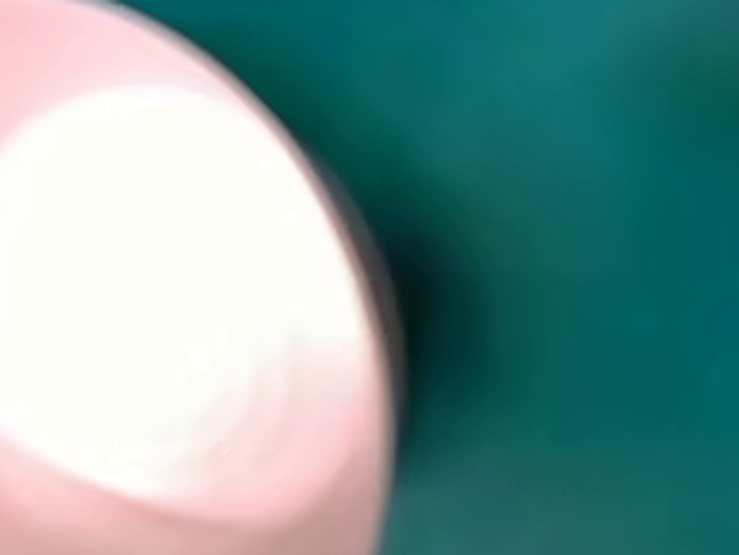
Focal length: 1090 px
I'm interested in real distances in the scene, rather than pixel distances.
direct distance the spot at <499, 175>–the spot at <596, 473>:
2 in.
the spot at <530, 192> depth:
7 in.
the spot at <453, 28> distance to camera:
7 in.
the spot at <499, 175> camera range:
7 in.
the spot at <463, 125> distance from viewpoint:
7 in.
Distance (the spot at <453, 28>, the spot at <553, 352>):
2 in.
